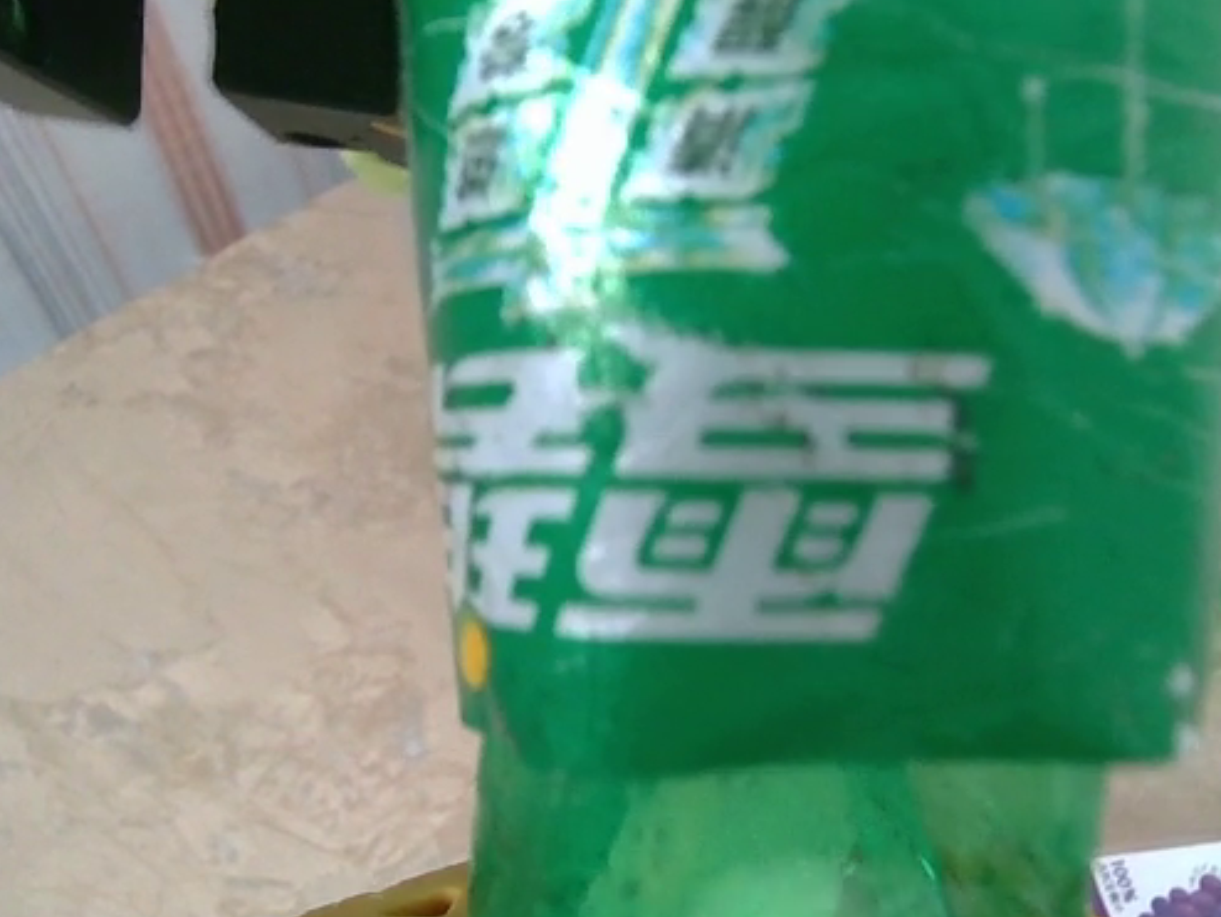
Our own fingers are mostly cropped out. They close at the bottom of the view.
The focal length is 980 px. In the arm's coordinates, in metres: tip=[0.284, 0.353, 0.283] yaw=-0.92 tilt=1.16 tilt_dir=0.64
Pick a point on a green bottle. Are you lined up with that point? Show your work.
Green bottle: at (836, 270)
Where the gripper would land, going straight down: (685, 898)
Gap right in the picture ≈ 0.006 m
Gap up in the picture ≈ 0.008 m
Picture right, in the arm's axes = (cos(yaw), sin(yaw)) = (cos(-0.92), sin(-0.92)) = (0.606, -0.796)
Picture up, in the arm's axes = (-sin(yaw), cos(yaw)) = (0.796, 0.606)
Move = gap right · picture right + gap up · picture up = 0.006 · (0.606, -0.796) + 0.008 · (0.796, 0.606) = (0.010, 0.000) m
Target = tip + move = (0.284, 0.353) + (0.010, 0.000) = (0.294, 0.353) m
Distance to move = √(0.010² + 0.000²) = 0.010 m
Lined up (within 0.02 m)? 0.010 < 0.02, so yes
